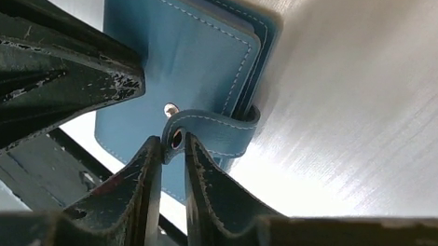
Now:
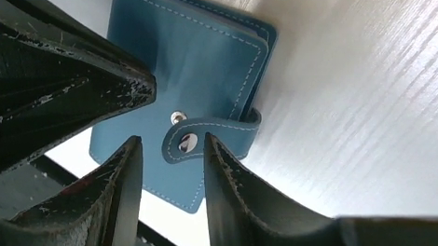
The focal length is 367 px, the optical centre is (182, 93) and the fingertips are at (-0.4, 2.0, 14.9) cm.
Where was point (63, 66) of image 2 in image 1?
[36, 60]
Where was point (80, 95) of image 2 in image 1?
[58, 88]
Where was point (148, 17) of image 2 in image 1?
[139, 4]
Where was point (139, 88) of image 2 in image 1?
[123, 81]
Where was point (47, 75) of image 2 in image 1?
[20, 69]
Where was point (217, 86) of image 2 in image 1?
[209, 80]
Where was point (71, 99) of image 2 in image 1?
[48, 92]
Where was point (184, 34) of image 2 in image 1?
[174, 25]
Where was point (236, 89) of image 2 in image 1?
[227, 86]
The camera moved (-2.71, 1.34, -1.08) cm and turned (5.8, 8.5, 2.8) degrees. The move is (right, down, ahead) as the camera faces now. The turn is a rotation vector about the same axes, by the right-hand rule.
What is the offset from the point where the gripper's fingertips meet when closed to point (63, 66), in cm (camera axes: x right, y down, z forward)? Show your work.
Same point in image 1: (36, 60)
Lens distortion: small
Without the rotation = (36, 60) rotated by (-5.8, -8.5, -2.8) degrees = (-32, 105)
Parallax in x = -32 − 63 = -95 px
Pixels from centre = -32 − 182 = -214 px
Depth = (focal length × move right − pixels from centre × move ahead) / parallax = (367 × (-2.71) − (-214) × (-1.08)) / (-95) = (-994.57 − 231.12) / (-95) = -1225.69 / (-95) = 12.9 cm
Right of the camera = (x − centre x) × depth / focal length = (63 − 182) × 12.9 / 367 = -4.2 cm
Down from the camera = (y − centre y) × depth / focal length = (66 − 93) × 12.9 / 367 = -0.9 cm
Offset = (right, down, depth) − fingertips = (-4.2, -0.9, 12.9) − (-0.4, 2.0, 14.9) = (-3.8, -2.9, -2.0) cm
Would closing now pinch that exact spot? no
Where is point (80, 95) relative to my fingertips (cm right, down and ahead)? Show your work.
Same point in image 1: (58, 88)
Lens distortion: small
Without the rotation = (58, 88) rotated by (-5.8, -8.5, -2.8) degrees = (-6, 134)
Parallax in x = -6 − 80 = -86 px
Pixels from centre = -6 − 182 = -188 px
Depth = (focal length × move right − pixels from centre × move ahead) / parallax = (367 × (-2.71) − (-188) × (-1.08)) / (-86) = (-994.57 − 203.04) / (-86) = -1197.61 / (-86) = 13.9 cm
Right of the camera = (x − centre x) × depth / focal length = (80 − 182) × 13.9 / 367 = -3.9 cm
Down from the camera = (y − centre y) × depth / focal length = (95 − 93) × 13.9 / 367 = 0.1 cm
Offset = (right, down, depth) − fingertips = (-3.9, 0.1, 13.9) − (-0.4, 2.0, 14.9) = (-3.5, -1.9, -1.0) cm
Would closing now pinch that exact spot? no
